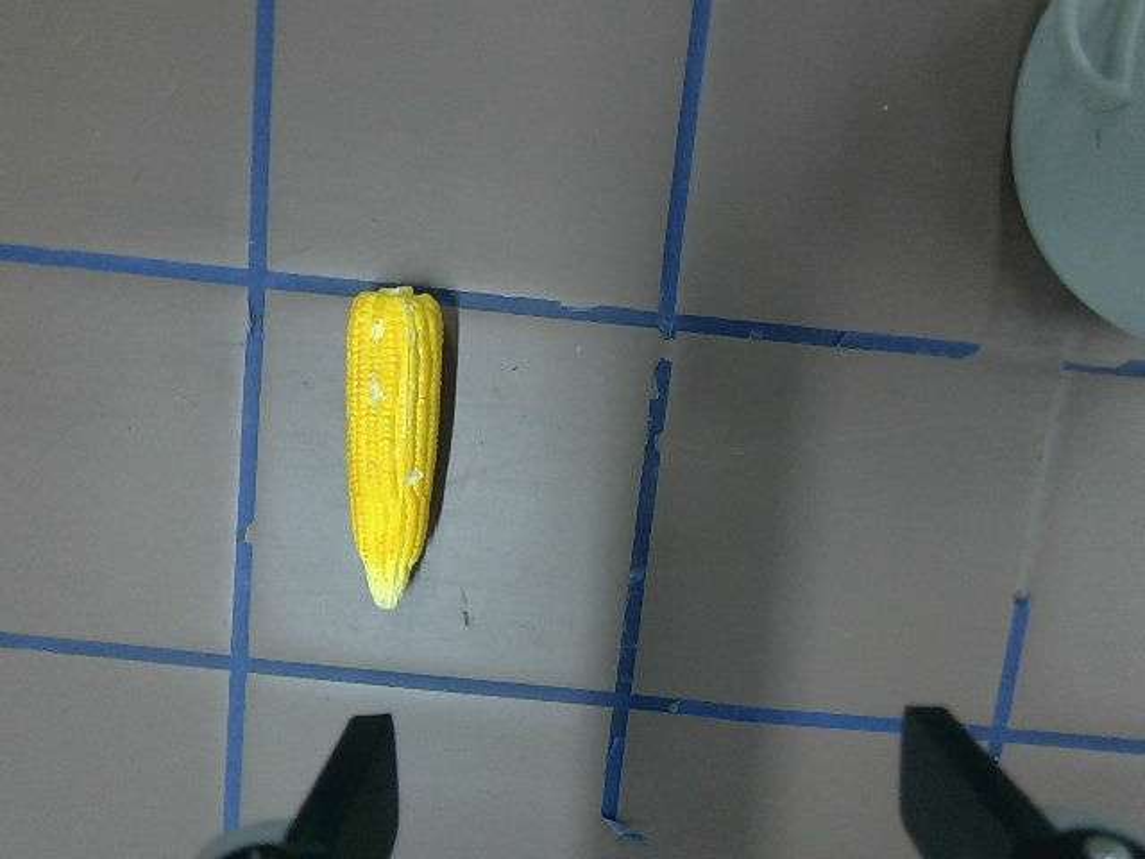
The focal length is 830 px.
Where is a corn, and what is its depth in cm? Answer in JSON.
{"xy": [396, 323], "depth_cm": 44.4}
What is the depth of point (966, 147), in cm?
46.8
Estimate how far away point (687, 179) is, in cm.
47.1
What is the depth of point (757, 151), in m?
0.468
